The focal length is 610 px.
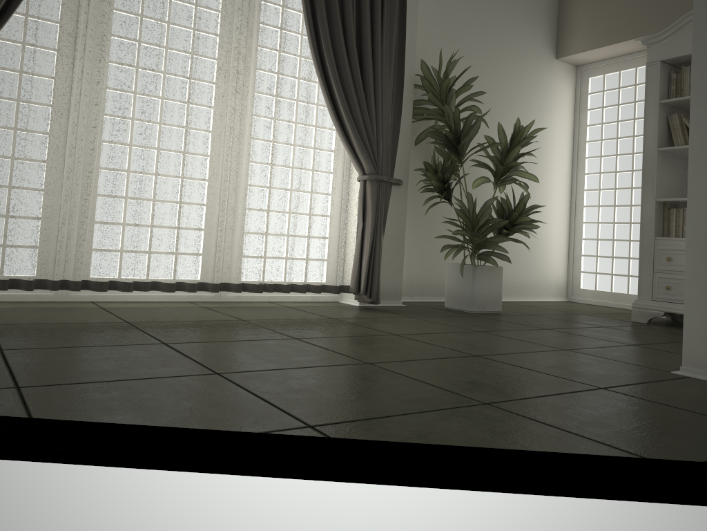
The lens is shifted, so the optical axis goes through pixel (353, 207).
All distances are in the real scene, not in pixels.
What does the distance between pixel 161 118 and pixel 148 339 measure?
1.59 m

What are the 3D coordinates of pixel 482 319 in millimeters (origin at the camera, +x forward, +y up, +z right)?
(4184, -763, 884)

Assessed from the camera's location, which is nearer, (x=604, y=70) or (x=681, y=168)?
(x=681, y=168)

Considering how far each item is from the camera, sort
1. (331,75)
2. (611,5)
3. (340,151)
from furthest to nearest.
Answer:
(611,5) → (340,151) → (331,75)

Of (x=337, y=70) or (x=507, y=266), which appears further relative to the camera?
(x=507, y=266)

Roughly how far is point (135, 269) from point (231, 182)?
81 centimetres

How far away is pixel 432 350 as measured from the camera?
108 inches

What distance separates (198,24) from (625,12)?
4065mm

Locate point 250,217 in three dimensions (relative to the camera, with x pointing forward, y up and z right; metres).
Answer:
(4.06, -0.06, -0.69)

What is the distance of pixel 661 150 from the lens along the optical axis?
15.3ft

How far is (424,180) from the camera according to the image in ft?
15.9

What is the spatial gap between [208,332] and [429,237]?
2.86 m

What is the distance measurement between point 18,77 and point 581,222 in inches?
206

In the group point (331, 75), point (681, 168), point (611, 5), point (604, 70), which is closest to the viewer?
point (331, 75)

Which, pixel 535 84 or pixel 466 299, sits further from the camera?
pixel 535 84

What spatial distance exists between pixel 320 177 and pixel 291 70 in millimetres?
772

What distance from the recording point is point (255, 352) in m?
2.44

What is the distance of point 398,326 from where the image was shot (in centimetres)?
350

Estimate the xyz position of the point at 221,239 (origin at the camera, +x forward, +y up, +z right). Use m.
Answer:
(3.85, -0.20, -0.83)

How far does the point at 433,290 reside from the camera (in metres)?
5.36

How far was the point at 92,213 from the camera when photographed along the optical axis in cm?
351

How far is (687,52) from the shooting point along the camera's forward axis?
4541mm

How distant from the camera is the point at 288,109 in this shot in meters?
4.16
